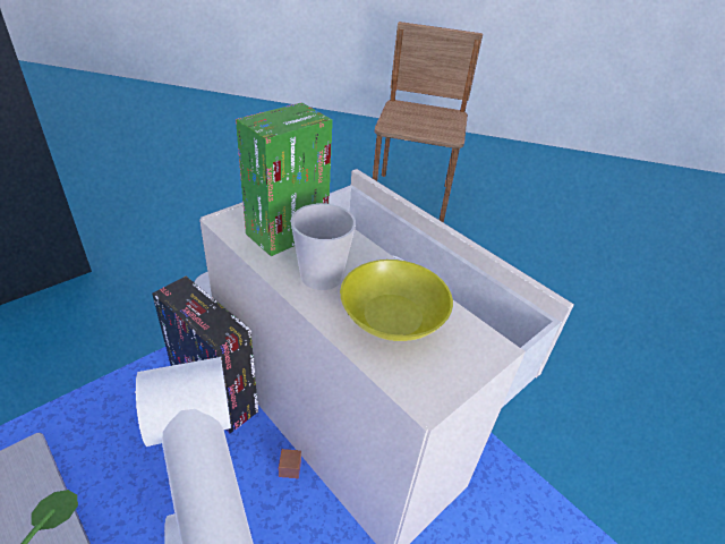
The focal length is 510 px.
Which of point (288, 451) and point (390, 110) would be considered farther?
point (390, 110)

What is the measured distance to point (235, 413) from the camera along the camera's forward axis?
82.2 cm

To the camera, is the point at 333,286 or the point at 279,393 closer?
the point at 333,286

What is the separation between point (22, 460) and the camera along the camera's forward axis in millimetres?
768

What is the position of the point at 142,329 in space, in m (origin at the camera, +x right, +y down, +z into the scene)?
(-0.860, 0.223, 1.986)

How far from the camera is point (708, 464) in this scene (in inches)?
67.99

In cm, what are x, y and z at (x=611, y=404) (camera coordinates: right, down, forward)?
(92.2, 48.9, 188.7)

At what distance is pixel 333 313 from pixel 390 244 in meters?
0.30

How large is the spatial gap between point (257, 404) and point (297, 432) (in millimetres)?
128

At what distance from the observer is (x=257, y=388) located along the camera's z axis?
2.802 ft

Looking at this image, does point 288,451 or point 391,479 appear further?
point 288,451

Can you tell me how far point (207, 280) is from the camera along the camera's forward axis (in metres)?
0.92

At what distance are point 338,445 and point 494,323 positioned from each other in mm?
296

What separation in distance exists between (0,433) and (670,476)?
6.106 ft

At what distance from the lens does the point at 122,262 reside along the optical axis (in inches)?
89.52

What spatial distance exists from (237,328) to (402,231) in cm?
31.3

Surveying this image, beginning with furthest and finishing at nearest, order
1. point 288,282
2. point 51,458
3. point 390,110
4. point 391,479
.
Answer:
point 390,110, point 51,458, point 288,282, point 391,479

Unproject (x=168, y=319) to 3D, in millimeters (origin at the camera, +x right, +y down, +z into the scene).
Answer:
(-300, 73, 787)

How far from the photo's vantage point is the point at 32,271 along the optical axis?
2031 millimetres

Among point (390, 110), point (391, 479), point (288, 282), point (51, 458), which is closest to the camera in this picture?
point (391, 479)

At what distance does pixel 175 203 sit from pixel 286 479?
2164 mm

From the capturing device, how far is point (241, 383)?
795 millimetres

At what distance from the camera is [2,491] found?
73.2 centimetres
